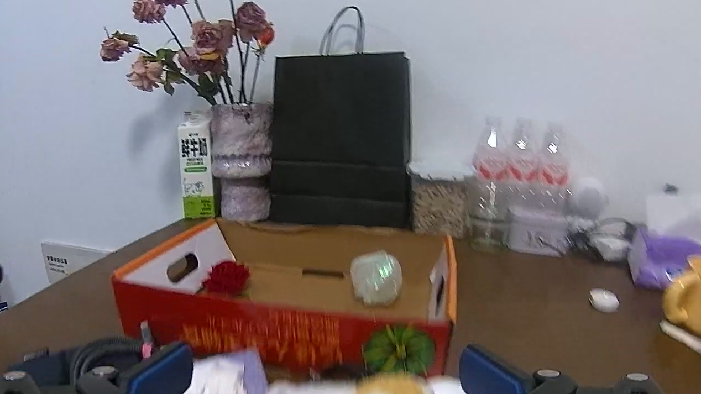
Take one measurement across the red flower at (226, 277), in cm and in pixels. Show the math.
True span ≈ 4.9 cm
Edge pixels: (208, 274), (247, 281)
Span in the image = √((247 - 208)² + (281 - 274)²) = 40 px
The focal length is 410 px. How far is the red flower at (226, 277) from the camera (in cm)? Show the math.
Distance = focal length × true span / span in the image = 410 × 4.9 / 40 = 50.2 cm
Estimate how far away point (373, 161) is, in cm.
71.0
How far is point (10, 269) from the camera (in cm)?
137.5
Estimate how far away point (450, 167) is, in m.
0.73
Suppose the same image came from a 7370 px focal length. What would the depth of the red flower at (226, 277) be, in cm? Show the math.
Distance = focal length × true span / span in the image = 7370 × 4.9 / 40 = 902.8 cm
